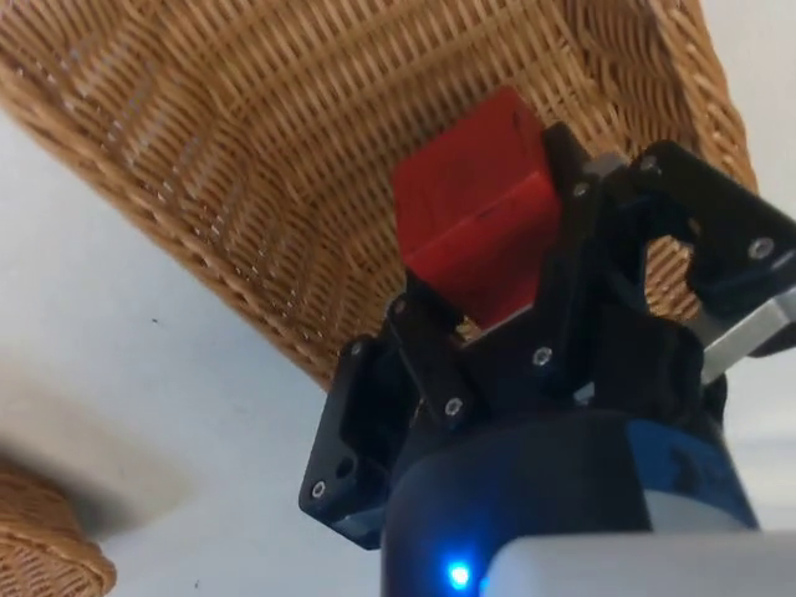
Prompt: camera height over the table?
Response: ~281 mm

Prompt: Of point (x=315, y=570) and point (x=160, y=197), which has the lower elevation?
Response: point (x=315, y=570)

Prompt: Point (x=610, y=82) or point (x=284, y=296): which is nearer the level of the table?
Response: point (x=610, y=82)

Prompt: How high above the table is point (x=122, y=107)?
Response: ~40 mm

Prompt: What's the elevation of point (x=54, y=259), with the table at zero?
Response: ~0 mm

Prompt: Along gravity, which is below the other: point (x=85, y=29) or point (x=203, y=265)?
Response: point (x=85, y=29)

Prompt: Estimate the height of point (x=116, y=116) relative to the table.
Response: ~44 mm

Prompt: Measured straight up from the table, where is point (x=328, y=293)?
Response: ~33 mm

